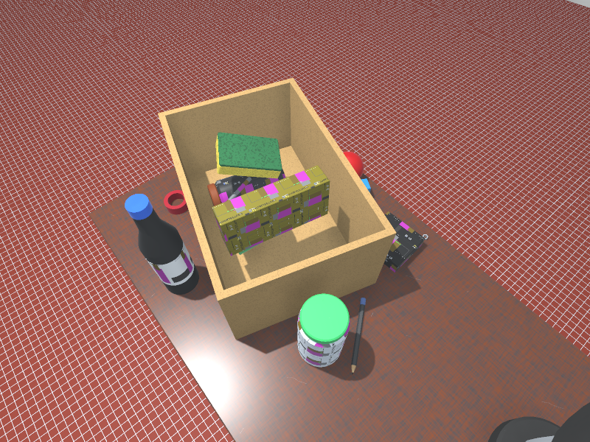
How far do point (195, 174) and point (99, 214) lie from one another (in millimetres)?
203

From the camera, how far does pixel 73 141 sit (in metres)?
2.12

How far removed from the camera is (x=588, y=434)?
35.3cm

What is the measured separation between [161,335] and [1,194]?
1193 mm

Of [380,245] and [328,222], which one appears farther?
[328,222]

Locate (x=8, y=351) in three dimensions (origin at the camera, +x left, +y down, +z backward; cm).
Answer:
(112.8, 51.2, -148.2)

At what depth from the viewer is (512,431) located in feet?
1.68

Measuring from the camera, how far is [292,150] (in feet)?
2.77

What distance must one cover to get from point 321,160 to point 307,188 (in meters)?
0.15

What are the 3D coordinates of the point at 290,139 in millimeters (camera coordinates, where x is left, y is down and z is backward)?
(9, -181, -838)

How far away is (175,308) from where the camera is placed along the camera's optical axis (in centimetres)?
64.6

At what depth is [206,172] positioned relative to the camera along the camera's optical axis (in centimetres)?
81.1

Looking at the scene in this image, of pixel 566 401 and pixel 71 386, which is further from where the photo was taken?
pixel 71 386

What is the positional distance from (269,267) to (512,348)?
1.382ft

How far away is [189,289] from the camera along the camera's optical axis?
2.153ft

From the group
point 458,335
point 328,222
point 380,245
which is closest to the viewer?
point 380,245

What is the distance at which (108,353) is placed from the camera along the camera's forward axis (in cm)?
147.6

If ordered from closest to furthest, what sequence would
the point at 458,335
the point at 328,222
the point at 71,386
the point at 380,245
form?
the point at 380,245 → the point at 458,335 → the point at 328,222 → the point at 71,386

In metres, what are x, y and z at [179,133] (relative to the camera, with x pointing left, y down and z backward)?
(0.217, -0.164, -0.708)

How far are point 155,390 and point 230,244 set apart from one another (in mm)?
1107

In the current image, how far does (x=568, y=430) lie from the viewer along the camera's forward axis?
39.2 centimetres

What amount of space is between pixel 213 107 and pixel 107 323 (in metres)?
1.23
